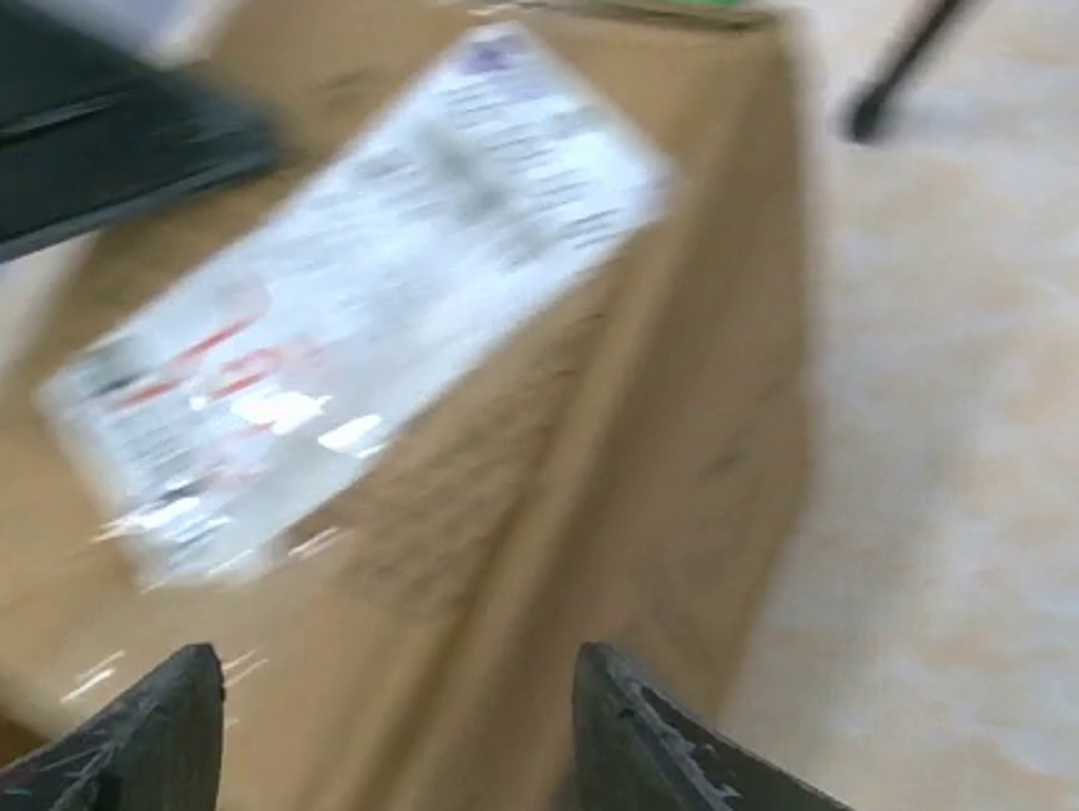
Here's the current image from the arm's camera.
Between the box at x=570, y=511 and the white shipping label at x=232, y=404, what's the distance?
7.5 centimetres
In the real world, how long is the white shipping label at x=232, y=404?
13.3 centimetres
